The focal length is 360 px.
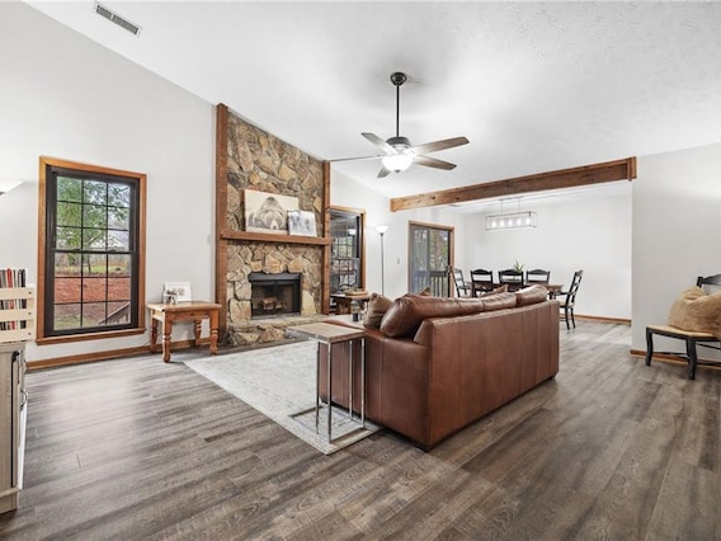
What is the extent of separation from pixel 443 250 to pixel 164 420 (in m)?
7.86

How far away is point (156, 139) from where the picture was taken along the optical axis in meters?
4.52

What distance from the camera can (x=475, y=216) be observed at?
32.1 feet

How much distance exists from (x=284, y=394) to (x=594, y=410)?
2526 mm

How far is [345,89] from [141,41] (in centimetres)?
236

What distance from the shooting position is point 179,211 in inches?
185

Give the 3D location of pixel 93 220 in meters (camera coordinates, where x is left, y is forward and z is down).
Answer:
(3.19, 4.13, -0.60)

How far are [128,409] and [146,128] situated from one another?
3476mm

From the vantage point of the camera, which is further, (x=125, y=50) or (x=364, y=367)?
(x=125, y=50)

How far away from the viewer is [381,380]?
245cm

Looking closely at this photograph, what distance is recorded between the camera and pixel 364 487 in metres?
1.85

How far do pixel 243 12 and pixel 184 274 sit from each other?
3140 millimetres

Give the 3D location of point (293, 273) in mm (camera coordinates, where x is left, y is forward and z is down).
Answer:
(1136, 6020, 53)

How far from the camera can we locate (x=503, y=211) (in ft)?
29.9

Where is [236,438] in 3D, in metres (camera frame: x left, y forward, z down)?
(0.82, 2.32, 1.10)

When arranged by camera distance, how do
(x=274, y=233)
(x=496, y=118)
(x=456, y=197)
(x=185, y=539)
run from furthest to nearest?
(x=456, y=197) → (x=274, y=233) → (x=496, y=118) → (x=185, y=539)

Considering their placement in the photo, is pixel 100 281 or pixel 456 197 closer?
pixel 100 281

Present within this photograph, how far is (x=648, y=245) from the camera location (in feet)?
15.6

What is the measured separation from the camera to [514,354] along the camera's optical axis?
299cm

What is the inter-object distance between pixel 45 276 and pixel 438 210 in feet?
25.1

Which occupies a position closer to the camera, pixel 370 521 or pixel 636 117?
pixel 370 521

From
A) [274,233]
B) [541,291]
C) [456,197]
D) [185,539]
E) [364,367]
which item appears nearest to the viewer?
[185,539]

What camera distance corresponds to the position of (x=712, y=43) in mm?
2863
